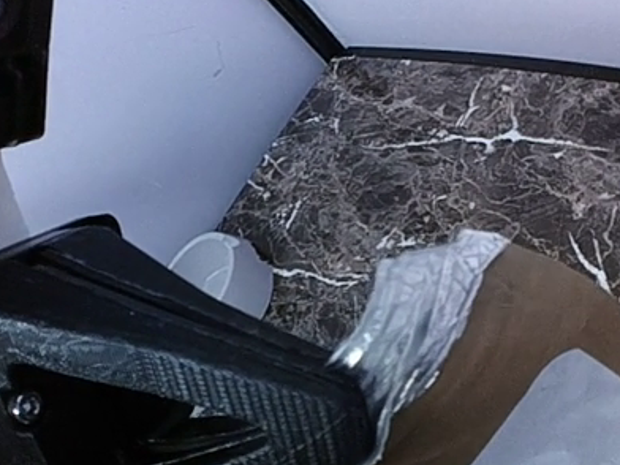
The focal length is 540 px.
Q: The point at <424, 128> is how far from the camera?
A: 585 millimeters
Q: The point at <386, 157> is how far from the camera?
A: 602 millimeters
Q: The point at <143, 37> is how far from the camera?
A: 660 millimeters
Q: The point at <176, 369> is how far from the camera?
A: 84 millimeters
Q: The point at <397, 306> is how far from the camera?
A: 84 millimeters
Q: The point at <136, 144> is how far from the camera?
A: 692 millimeters
